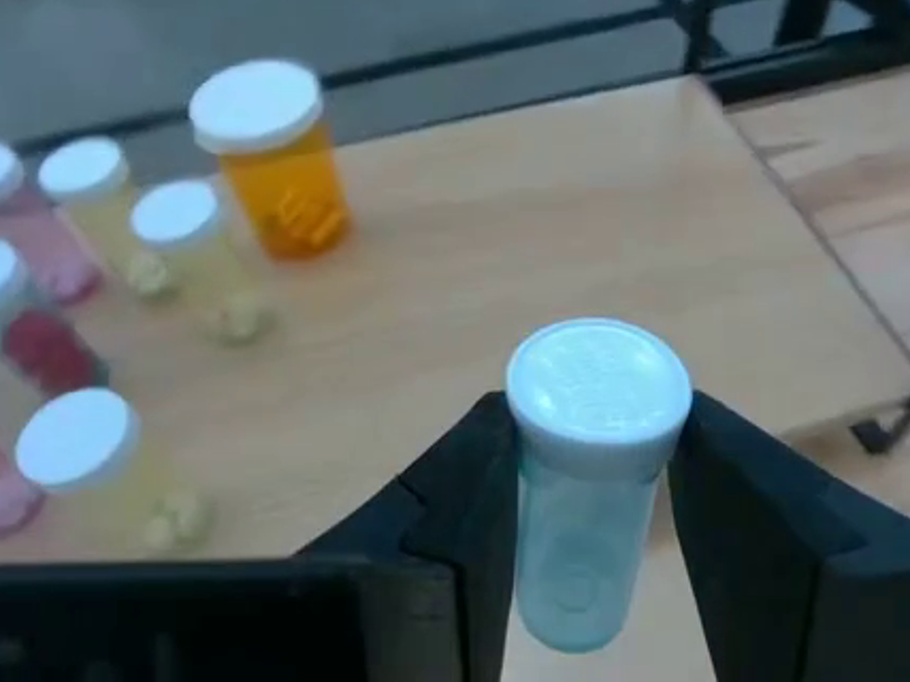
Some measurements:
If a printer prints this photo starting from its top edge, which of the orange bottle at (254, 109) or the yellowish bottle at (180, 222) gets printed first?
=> the orange bottle
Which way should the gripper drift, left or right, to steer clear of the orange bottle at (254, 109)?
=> right
